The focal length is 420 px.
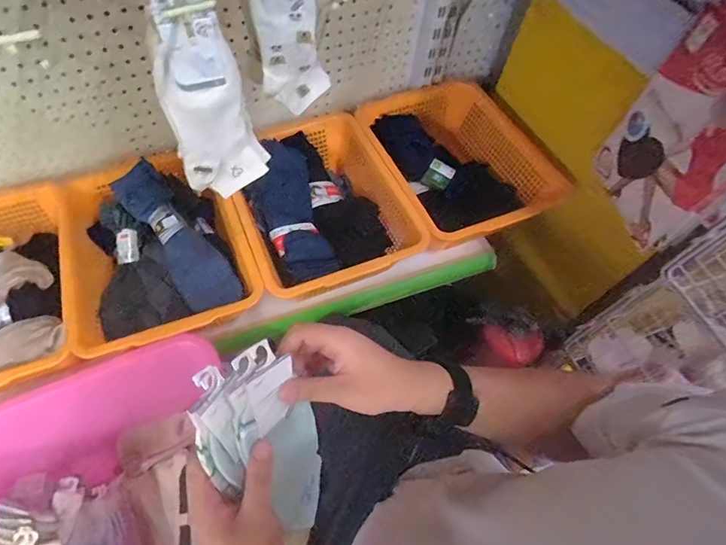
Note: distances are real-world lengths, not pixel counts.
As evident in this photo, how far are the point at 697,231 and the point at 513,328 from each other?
1.184 feet

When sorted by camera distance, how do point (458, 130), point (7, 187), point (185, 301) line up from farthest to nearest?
point (458, 130) → point (7, 187) → point (185, 301)

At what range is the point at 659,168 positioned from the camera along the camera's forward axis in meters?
0.587

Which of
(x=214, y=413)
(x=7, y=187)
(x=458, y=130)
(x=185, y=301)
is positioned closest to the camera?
(x=214, y=413)

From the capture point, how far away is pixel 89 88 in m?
0.657

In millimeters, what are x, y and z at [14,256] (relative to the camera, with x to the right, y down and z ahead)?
(-572, -26, 639)

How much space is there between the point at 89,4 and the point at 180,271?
40.6 cm

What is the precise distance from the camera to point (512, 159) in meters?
0.881

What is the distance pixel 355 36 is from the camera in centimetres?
80.1

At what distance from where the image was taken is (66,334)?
0.578m

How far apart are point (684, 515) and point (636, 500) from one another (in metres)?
0.025

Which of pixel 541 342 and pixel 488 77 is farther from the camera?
pixel 488 77

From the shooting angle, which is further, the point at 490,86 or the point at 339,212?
the point at 490,86

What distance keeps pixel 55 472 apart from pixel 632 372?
3.682ft

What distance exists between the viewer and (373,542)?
0.475 meters

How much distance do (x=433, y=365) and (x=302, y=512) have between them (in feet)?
0.680

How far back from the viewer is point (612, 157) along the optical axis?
660mm

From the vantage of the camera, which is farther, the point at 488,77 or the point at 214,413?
the point at 488,77

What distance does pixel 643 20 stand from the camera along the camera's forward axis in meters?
0.739

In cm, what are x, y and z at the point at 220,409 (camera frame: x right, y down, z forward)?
(-12.2, 11.6, 34.9)

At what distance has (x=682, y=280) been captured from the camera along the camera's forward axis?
658mm

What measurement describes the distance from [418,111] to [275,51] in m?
0.504

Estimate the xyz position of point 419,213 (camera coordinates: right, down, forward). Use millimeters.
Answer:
(94, -102, 748)
